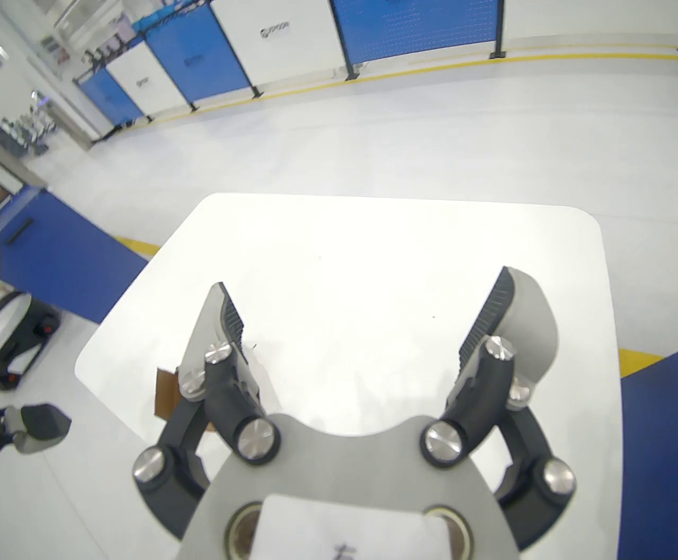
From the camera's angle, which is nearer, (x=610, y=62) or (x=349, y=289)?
(x=349, y=289)

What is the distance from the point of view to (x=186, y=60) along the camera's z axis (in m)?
3.459

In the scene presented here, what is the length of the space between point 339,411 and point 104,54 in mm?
6664

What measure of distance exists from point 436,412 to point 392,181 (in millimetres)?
1548

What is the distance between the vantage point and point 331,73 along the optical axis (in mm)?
3068

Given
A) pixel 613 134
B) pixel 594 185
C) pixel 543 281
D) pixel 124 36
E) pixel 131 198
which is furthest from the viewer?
pixel 124 36

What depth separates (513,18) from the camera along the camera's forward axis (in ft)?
6.706

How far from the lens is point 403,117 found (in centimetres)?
210.2

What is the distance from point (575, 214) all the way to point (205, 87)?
5034 millimetres

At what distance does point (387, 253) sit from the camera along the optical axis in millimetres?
494

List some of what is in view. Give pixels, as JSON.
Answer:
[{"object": "carton", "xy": [166, 390]}]

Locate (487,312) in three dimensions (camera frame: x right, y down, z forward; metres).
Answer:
(0.049, 0.016, 0.091)

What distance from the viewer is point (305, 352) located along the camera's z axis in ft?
1.370

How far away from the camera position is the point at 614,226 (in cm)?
109.5

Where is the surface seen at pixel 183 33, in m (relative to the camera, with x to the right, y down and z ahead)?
(-2.271, -3.140, 3.135)

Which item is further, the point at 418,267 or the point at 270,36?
the point at 270,36

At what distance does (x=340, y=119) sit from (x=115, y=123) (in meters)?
5.621

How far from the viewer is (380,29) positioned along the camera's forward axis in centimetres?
246.9
